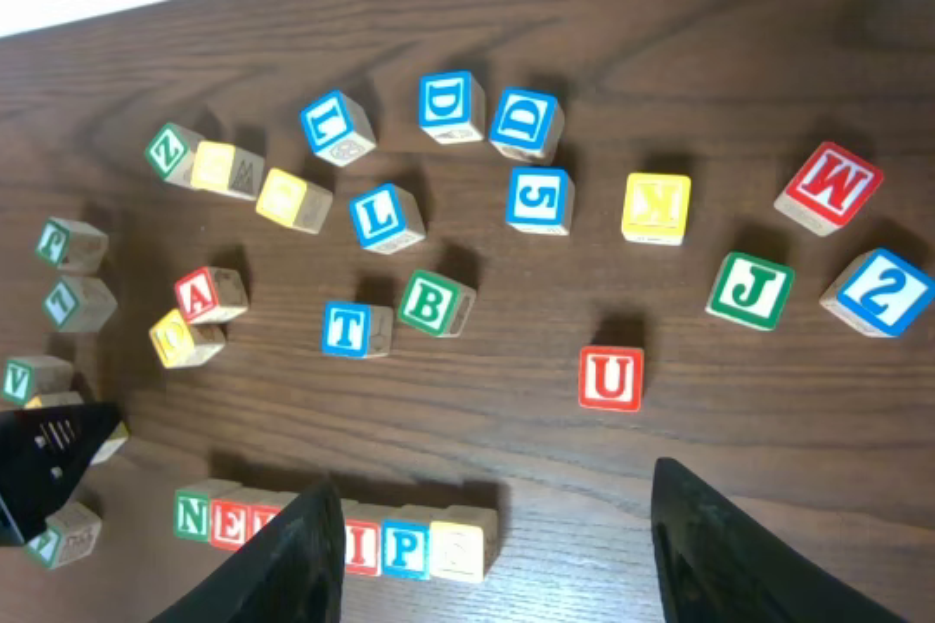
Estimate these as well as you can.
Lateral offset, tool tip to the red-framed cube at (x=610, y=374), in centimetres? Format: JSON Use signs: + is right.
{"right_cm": 6.4}
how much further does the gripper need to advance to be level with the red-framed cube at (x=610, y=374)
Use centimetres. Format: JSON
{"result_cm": 17.0}
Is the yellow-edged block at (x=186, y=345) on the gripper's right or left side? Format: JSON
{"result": "left"}
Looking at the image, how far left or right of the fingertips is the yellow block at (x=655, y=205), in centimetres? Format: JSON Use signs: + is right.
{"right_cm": 8.5}
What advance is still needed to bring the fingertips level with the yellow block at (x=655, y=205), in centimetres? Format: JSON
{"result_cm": 20.1}
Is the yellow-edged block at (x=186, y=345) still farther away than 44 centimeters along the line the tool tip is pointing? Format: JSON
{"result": false}
